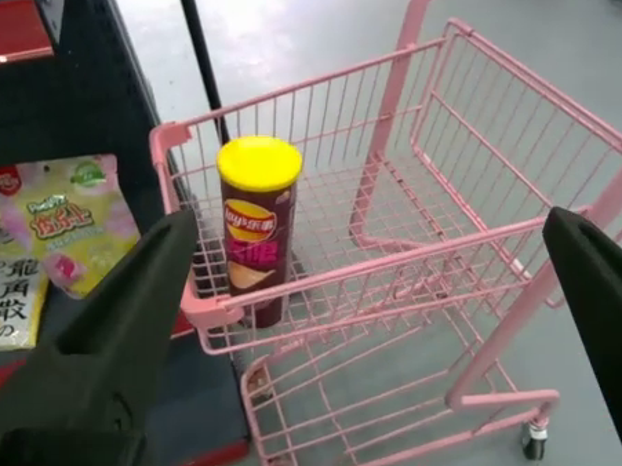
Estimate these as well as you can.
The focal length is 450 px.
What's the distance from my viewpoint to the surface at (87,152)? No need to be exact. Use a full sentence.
The distance from the camera to the surface at (87,152) comes out to 759 mm.
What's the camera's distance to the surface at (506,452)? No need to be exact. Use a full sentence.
The image puts the surface at (506,452) at a depth of 954 mm.
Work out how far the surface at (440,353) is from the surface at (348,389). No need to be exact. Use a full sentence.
The distance from the surface at (440,353) to the surface at (348,389) is 246 mm.
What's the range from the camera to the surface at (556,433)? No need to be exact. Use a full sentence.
The distance from the camera to the surface at (556,433) comes out to 1016 mm.
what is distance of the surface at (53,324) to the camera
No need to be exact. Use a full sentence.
The surface at (53,324) is at a depth of 644 mm.
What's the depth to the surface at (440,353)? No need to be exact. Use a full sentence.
Along the camera's viewing axis, the surface at (440,353) is 1094 mm out.
